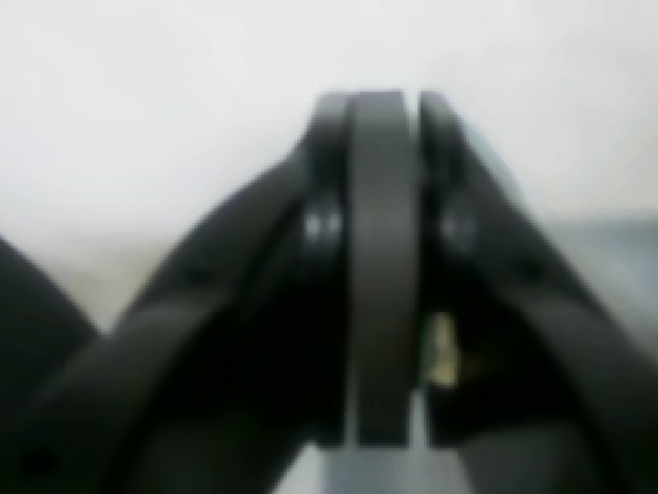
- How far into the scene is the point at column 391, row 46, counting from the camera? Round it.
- 5in
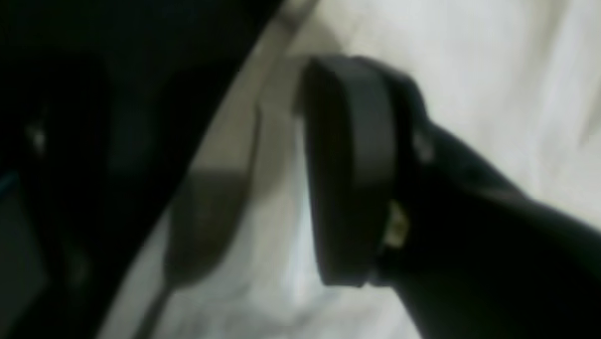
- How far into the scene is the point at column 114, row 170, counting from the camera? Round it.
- 5in
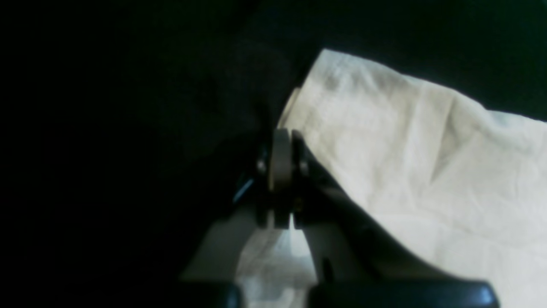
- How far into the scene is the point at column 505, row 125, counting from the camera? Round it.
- 5in
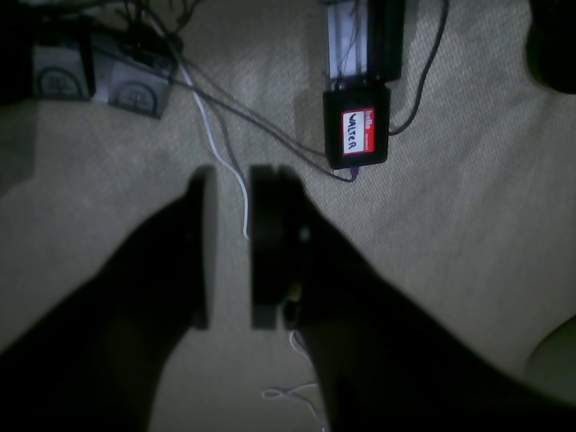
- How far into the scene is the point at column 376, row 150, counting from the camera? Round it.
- 27in
